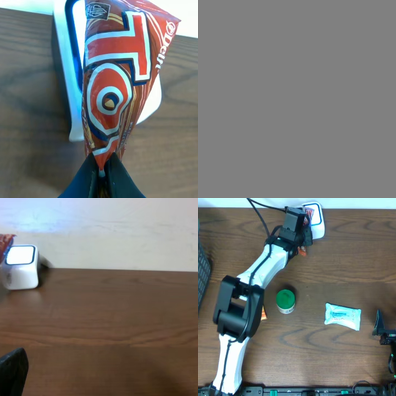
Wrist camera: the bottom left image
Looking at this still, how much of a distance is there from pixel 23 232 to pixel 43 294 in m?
0.24

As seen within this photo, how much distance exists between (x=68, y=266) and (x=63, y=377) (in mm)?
422

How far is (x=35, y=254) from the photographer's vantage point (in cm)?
50.1

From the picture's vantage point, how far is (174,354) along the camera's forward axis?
0.29 meters

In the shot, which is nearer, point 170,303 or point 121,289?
point 170,303

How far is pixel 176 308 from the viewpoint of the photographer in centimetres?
41.2

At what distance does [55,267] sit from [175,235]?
409 millimetres

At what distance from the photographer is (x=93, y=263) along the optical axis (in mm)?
608

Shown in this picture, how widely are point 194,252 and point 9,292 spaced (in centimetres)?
57.1

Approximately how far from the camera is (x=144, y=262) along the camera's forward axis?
591 mm

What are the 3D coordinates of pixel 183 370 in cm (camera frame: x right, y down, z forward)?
(13.3, 11.6, 26.9)

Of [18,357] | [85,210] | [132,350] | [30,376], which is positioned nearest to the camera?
[18,357]

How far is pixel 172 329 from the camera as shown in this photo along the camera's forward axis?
348mm

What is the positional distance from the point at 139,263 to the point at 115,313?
0.27 metres

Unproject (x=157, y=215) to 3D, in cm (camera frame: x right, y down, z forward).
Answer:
(17.5, -24.2, 51.5)

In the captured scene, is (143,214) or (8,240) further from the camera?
(143,214)

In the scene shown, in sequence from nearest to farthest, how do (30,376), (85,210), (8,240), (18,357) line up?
(18,357)
(30,376)
(8,240)
(85,210)

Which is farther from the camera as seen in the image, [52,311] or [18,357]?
[52,311]

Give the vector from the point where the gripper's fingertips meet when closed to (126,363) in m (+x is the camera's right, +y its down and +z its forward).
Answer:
(0.037, 0.072, 0.190)

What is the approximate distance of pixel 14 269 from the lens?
0.47m

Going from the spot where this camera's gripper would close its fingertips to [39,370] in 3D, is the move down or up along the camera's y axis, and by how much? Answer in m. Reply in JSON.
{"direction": "down", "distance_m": 0.077}

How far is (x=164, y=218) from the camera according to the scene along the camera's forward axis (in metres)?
0.52

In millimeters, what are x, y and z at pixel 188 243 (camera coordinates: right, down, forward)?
(289, -173, 547)

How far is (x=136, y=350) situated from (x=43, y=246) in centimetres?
45.6

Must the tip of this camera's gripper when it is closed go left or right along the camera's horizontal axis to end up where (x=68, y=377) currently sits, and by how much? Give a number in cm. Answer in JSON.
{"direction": "left", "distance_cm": 5.2}

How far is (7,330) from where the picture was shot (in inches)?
14.12

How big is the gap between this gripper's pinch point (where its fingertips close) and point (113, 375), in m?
0.19
